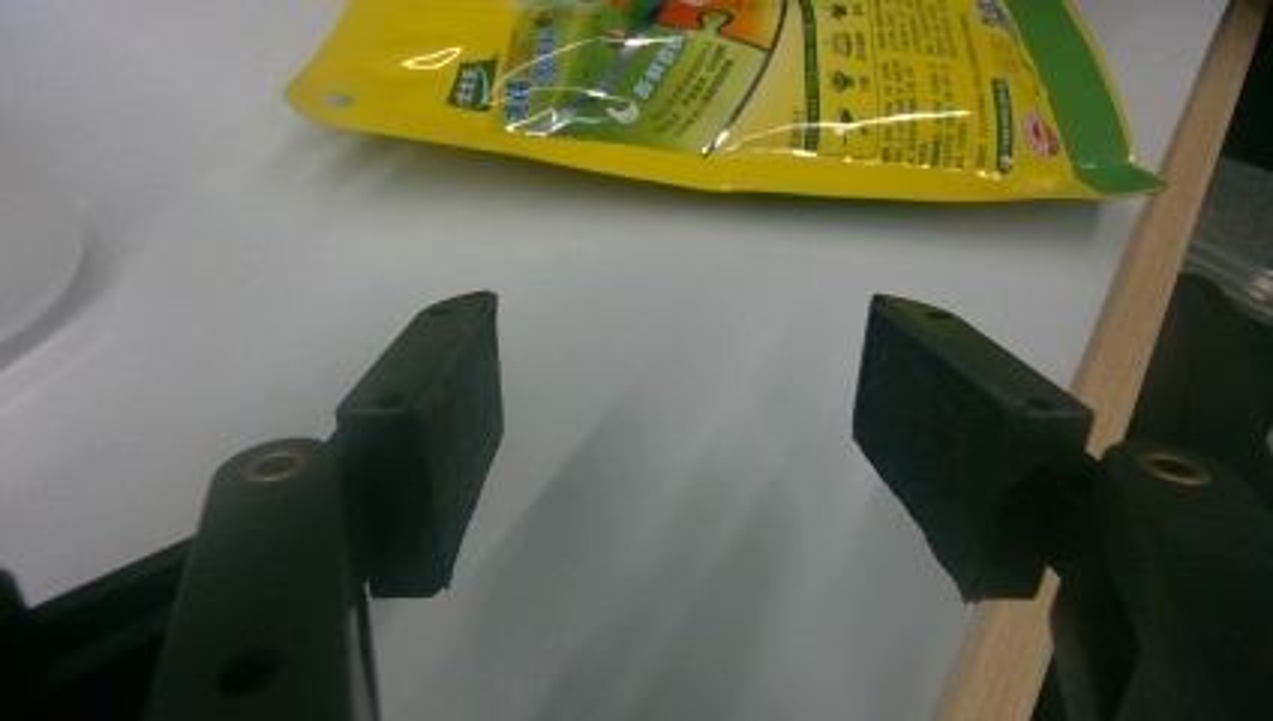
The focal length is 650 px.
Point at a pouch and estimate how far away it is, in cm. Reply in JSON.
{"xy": [722, 91], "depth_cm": 16.0}
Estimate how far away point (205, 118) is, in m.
0.165
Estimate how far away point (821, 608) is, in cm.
11.4
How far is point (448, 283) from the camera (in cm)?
14.5
